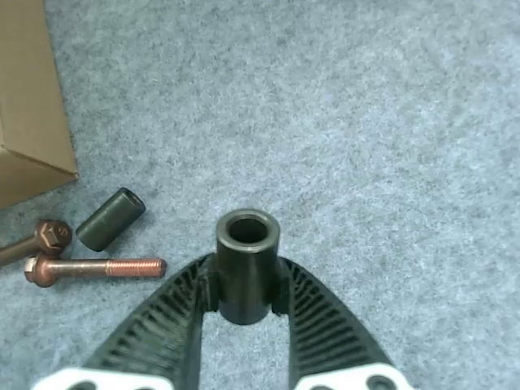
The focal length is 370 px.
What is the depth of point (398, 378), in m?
0.075
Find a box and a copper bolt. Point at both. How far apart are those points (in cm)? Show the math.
Box: at (36, 153), depth: about 19.0 cm
Copper bolt: at (44, 268), depth: about 19.9 cm
Offset in the image plane: about 6.1 cm
Depth offset = 19.9 - 19.0 = 0.9 cm
Distance = sqrt(offset in the image plane^2 + depth offset^2) = sqrt(6.1^2 + 0.9^2) = 6.2 cm
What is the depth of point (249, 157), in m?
0.205
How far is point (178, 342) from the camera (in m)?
0.084
